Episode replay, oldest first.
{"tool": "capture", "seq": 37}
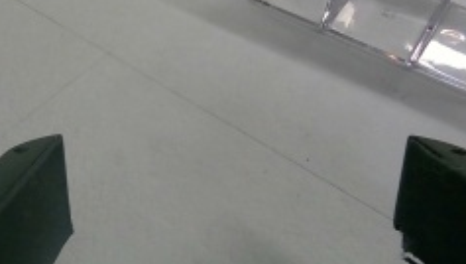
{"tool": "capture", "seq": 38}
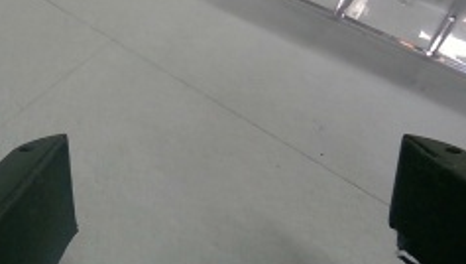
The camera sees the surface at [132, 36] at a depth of 18.7 centimeters.
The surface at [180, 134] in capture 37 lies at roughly 16.8 centimeters from the camera.
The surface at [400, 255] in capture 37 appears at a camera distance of 14.5 centimeters.
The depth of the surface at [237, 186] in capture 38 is 14.8 centimeters.
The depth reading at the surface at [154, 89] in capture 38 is 17.1 centimeters.
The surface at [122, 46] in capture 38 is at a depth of 18.3 centimeters.
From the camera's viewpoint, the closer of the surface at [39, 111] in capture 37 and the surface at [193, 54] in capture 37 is the surface at [39, 111] in capture 37.
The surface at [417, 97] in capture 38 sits 17.9 centimeters from the camera.
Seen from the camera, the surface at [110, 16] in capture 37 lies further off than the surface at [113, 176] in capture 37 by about 5.4 centimeters.
